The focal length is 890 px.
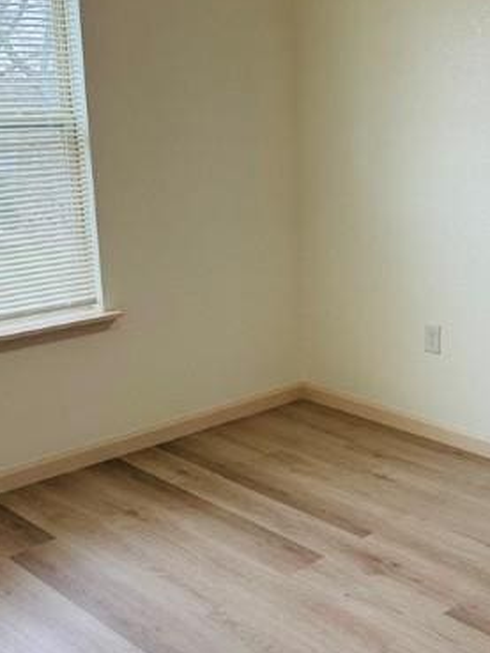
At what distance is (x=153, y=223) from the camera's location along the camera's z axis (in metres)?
3.62

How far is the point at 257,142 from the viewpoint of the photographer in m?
3.91

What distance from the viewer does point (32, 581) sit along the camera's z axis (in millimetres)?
2774

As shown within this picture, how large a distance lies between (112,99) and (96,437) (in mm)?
1312

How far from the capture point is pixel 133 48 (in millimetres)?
3430

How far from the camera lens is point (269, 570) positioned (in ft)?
9.02

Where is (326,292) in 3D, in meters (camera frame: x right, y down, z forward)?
(0.38, -0.15, 4.10)

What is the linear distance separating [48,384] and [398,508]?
4.56ft

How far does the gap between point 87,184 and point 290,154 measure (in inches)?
41.2

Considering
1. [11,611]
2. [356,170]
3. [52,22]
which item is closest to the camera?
[11,611]

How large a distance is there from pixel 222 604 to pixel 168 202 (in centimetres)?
170

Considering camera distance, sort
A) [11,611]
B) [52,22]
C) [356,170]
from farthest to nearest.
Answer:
[356,170]
[52,22]
[11,611]

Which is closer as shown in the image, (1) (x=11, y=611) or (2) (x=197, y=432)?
(1) (x=11, y=611)

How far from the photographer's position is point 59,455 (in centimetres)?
353

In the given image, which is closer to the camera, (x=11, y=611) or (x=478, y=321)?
(x=11, y=611)

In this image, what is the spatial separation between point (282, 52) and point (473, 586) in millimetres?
2429

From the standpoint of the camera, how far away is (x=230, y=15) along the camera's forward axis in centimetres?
371

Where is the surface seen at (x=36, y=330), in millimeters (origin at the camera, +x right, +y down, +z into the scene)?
(-752, 15, 3333)

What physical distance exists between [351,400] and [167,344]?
91cm

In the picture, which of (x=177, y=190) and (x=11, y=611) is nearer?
(x=11, y=611)

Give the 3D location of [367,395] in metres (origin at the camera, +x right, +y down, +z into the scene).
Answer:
(0.56, 0.31, 4.01)

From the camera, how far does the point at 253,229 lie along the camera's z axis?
13.0ft

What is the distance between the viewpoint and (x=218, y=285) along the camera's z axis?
3903 mm
